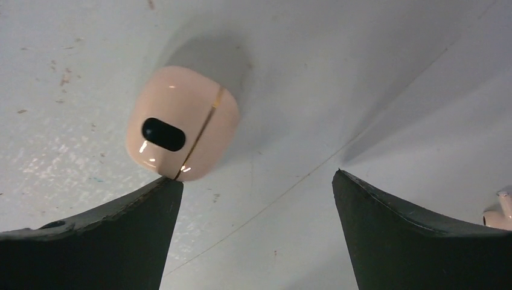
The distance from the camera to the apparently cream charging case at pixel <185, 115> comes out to eleven centimetres.
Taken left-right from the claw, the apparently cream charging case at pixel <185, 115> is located three centimetres left.
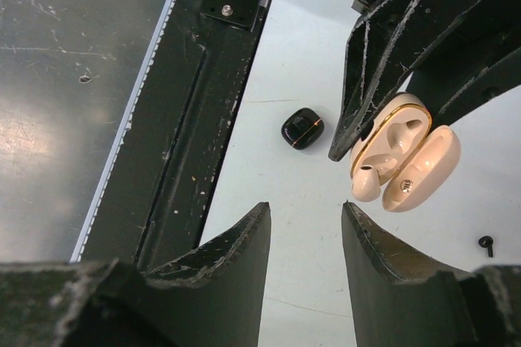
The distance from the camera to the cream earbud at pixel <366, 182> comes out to sixteen centimetres.
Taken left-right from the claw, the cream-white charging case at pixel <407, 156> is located five centimetres right.
